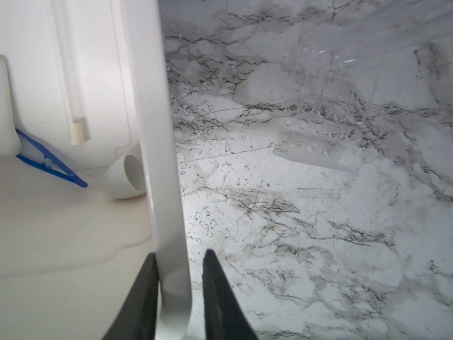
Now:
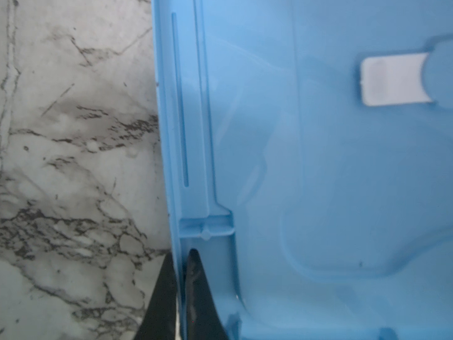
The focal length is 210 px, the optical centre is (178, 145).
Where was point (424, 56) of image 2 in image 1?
out of view
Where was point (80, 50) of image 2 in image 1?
out of view
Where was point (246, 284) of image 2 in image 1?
out of view
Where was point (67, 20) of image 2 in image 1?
out of view
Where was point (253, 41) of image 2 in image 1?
out of view
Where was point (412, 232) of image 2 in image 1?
out of view
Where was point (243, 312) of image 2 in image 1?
out of view
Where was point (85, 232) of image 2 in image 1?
out of view
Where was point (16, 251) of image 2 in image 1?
out of view
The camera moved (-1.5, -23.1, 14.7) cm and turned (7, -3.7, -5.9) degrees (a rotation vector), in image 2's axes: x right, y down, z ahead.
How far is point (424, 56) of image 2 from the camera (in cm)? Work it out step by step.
Same point in image 1: out of view, so can't triangulate
Depth ≈ 8.8 cm
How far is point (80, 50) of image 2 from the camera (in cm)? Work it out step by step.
Same point in image 1: out of view, so can't triangulate
Depth ≈ 9.9 cm
